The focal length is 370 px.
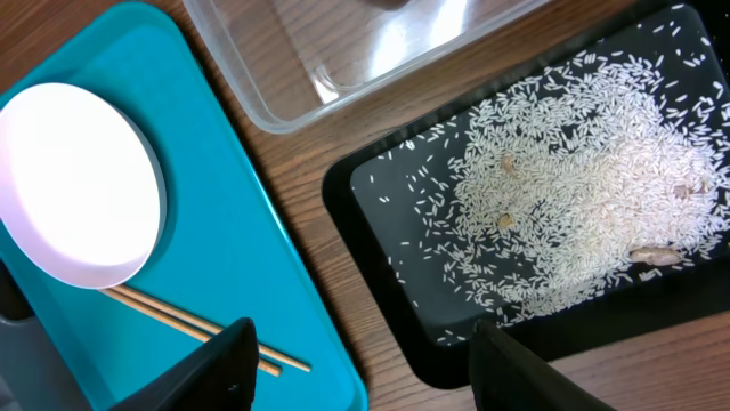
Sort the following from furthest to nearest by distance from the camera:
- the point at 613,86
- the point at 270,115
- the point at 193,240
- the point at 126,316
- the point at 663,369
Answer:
the point at 126,316 → the point at 193,240 → the point at 663,369 → the point at 613,86 → the point at 270,115

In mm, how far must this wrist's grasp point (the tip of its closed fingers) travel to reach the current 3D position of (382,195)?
198

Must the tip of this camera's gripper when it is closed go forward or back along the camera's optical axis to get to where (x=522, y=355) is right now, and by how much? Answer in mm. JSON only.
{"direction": "back", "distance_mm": 23}

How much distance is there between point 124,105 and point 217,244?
0.146 meters

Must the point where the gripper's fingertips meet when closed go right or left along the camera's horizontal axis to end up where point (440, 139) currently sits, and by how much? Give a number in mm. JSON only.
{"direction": "right", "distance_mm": 58}

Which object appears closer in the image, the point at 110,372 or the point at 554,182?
the point at 554,182

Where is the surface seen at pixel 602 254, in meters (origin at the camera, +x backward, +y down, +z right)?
(-0.262, 0.036, 0.172)

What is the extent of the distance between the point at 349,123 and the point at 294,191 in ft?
0.236

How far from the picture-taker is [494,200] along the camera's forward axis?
27.0cm

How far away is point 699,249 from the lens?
248 mm

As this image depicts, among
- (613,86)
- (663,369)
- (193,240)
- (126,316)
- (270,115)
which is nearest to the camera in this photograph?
(270,115)

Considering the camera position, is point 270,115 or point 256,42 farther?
point 256,42

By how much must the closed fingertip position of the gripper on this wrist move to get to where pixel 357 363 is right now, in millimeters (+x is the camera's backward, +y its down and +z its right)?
(-234, 107, -3)

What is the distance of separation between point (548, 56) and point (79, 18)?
1.245 feet

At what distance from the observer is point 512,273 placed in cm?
27.9

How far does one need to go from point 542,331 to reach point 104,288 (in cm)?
38.7

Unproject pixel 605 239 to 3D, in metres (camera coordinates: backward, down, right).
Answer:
(-0.259, 0.025, 0.172)

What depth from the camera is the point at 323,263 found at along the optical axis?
1.033 ft

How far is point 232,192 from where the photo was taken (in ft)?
1.039

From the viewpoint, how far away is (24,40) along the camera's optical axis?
33.3 centimetres

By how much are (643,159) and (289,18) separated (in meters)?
0.268

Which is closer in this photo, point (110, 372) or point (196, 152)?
point (196, 152)

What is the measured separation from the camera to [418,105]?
0.886ft

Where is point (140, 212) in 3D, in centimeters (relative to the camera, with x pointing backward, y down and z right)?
(-33.5, 0.8, -20.1)

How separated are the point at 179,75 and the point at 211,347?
0.291 m

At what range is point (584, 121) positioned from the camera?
24.6 cm

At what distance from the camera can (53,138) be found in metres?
0.340
